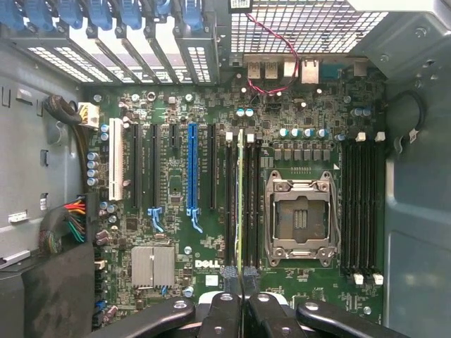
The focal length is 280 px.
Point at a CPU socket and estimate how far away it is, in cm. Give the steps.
Pixel: (301, 230)
Endpoints: (301, 180), (301, 258)
Size in the image = 258 - 180 = 78 px
Actual size ≈ 8.3 cm
Depth = focal length × actual size / size in the image = 280 × 8.3 / 78 = 29.8 cm
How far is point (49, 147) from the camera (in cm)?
25.0
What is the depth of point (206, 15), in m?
0.185
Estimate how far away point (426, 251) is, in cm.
23.5
